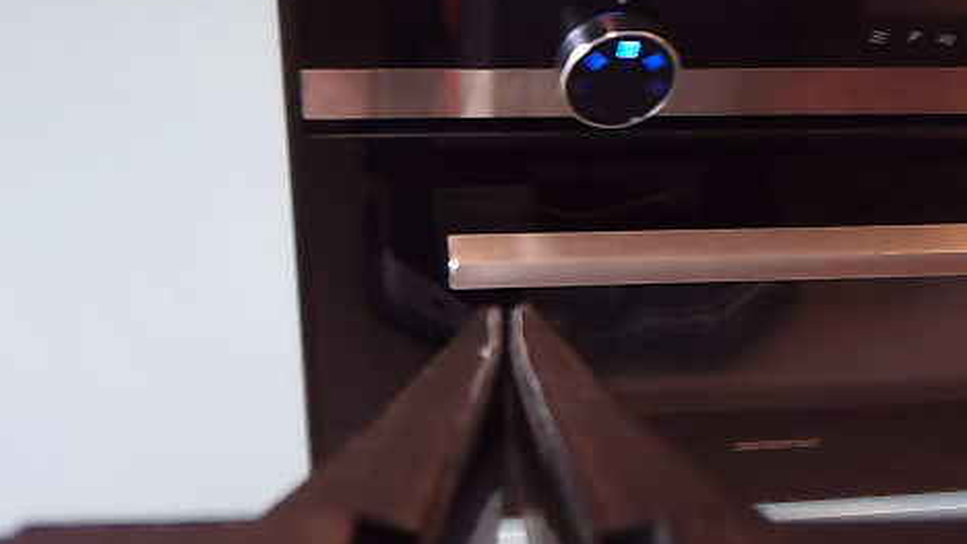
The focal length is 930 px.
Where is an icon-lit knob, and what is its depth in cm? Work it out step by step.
Location: (620, 77)
Opposite edges: (563, 96), (669, 44)
Apparent span = sqrt((669 - 563)**2 + (96 - 44)**2) = 118 px
True span ~ 4.4 cm
Depth = focal length * true span / apparent span = 930 * 4.4 / 118 = 34.7 cm
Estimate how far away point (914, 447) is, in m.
0.56
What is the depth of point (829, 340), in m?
0.48
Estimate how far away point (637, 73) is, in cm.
35.5
